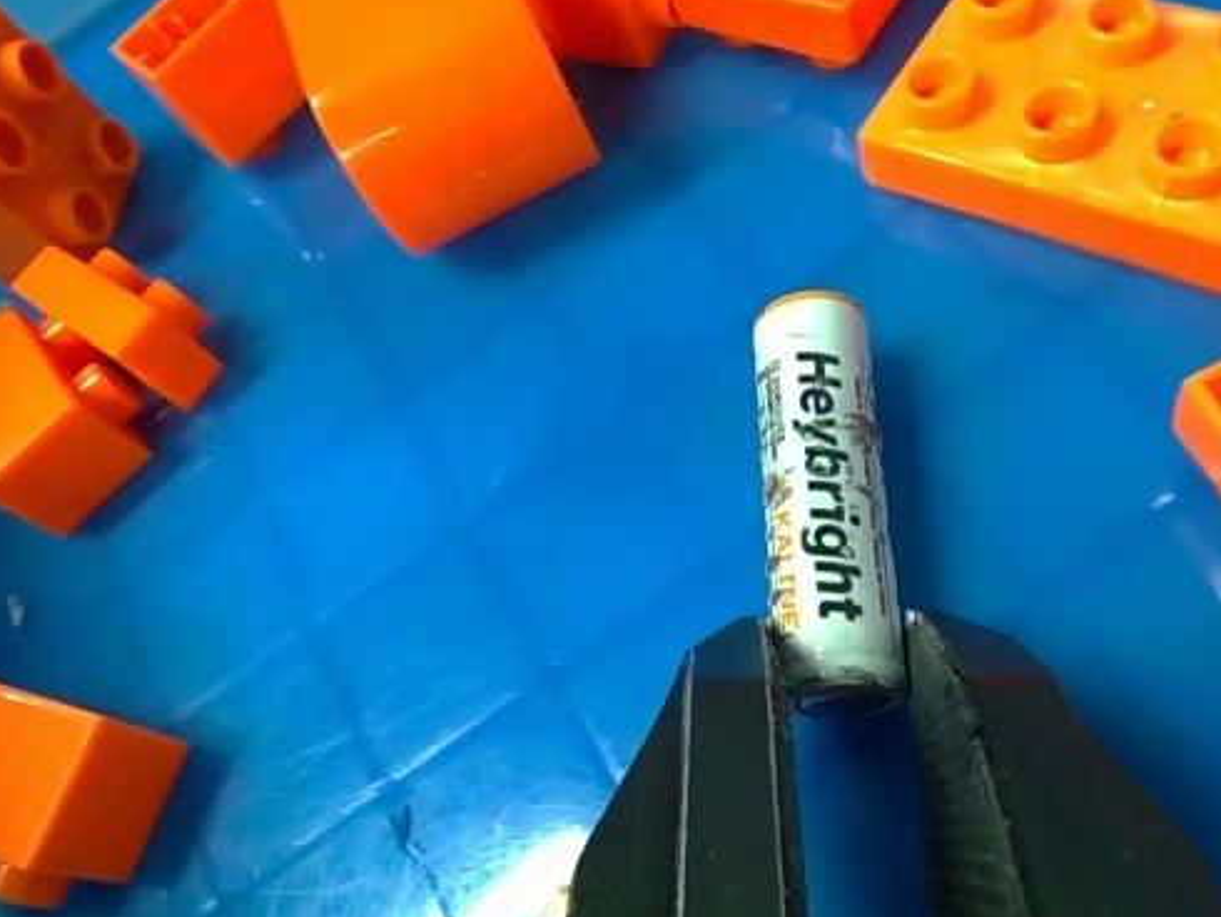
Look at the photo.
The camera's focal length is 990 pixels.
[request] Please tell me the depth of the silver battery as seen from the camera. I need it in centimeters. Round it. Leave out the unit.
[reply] 10
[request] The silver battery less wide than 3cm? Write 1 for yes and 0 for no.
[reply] 1
